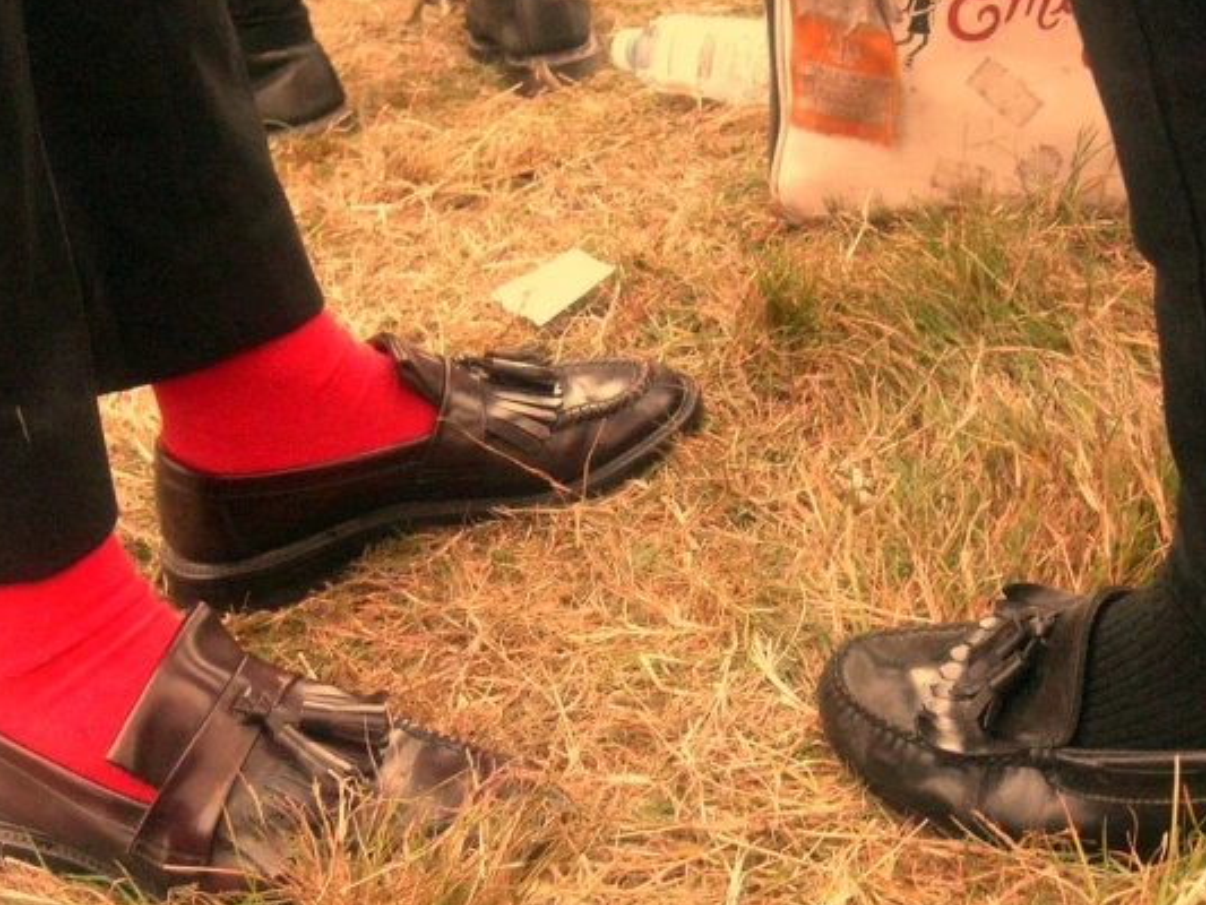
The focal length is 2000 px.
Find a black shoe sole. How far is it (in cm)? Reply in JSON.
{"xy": [372, 528], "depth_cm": 104.7}
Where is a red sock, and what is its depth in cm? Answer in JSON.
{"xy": [290, 403], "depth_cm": 99.1}
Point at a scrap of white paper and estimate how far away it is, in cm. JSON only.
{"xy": [553, 286], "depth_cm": 128.0}
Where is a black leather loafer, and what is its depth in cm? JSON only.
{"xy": [202, 772], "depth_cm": 84.4}
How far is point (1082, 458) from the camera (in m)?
0.981
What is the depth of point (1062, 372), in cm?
108.4
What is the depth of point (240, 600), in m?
1.021
